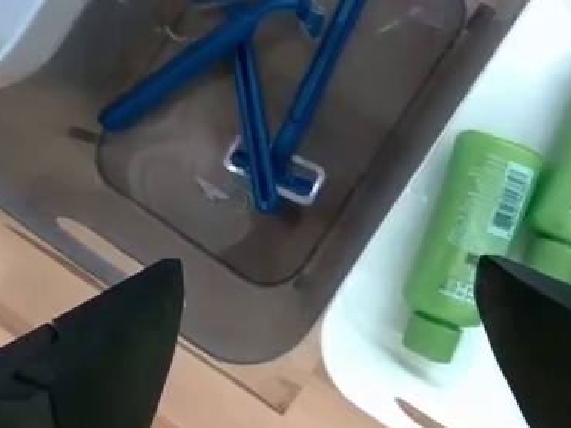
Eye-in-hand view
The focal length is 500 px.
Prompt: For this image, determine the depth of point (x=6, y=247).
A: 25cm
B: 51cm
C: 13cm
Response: A: 25cm

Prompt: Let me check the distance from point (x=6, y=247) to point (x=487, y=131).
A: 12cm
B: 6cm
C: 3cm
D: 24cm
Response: D: 24cm

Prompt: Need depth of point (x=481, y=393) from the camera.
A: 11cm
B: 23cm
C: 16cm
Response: B: 23cm

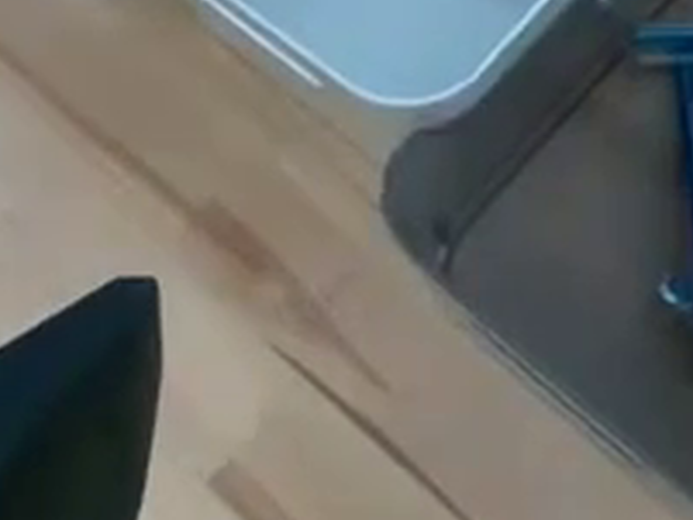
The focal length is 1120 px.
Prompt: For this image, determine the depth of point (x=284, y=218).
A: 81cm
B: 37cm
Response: B: 37cm

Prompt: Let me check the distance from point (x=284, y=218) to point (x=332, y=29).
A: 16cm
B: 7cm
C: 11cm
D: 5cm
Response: B: 7cm

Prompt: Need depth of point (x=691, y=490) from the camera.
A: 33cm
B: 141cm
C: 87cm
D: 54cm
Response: A: 33cm

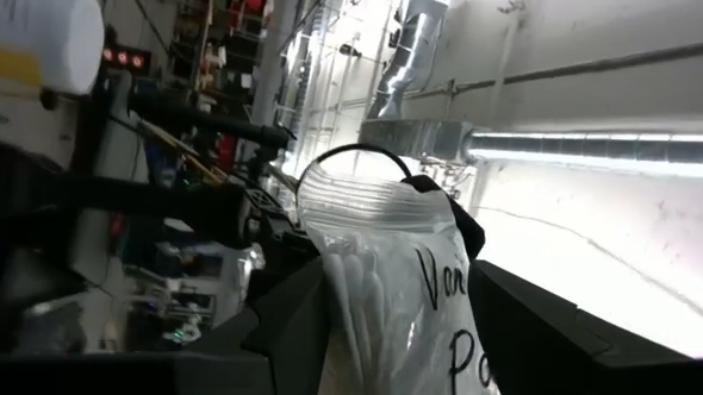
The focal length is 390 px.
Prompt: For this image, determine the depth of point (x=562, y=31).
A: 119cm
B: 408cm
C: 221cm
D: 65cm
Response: C: 221cm

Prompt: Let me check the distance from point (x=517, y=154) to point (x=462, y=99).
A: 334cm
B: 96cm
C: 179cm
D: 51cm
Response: B: 96cm

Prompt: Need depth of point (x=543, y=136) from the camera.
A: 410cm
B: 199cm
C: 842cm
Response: B: 199cm

